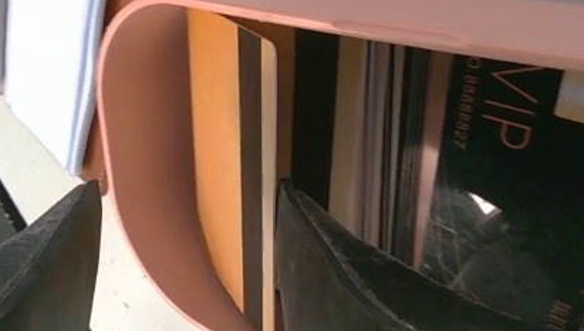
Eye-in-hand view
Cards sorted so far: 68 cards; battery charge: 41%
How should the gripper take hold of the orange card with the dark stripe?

Pinch its flat faces gently, without bending it

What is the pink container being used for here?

Holding cards upright

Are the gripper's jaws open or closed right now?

Open

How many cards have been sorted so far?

68 cards

Depth of the credit cards near (223,144) from the viewer? Reply in plain English.

Estimated at 167 millimetres.

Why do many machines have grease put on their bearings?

Grease reduces friction and wear between the moving parts.

How far would I have to move to get from the spot at (203,127) to the spot at (199,212) in a straight line? Reply in plain English.

roughly 34 millimetres

